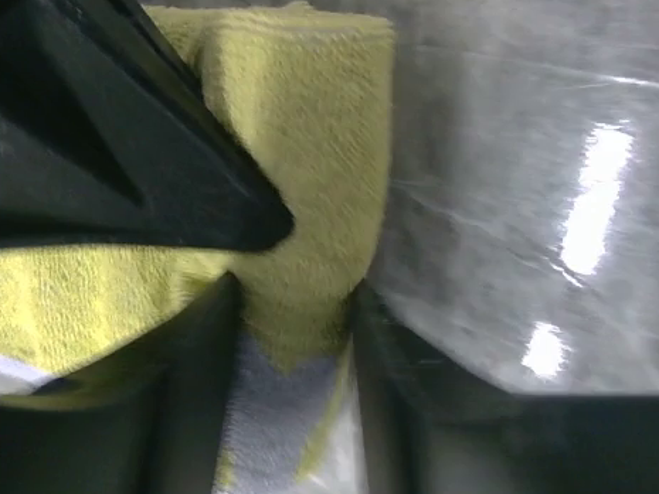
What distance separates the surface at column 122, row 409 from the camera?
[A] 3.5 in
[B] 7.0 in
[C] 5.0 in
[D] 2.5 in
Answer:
D
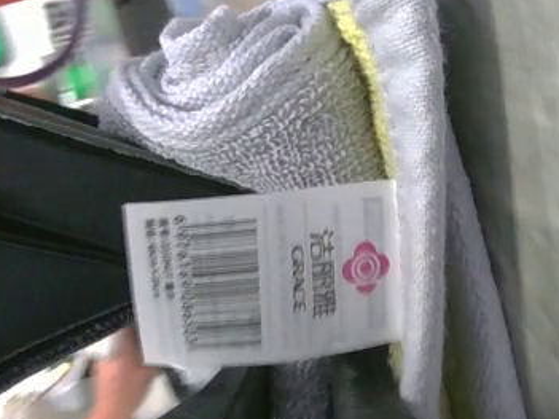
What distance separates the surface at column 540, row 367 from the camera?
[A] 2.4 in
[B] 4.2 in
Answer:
B
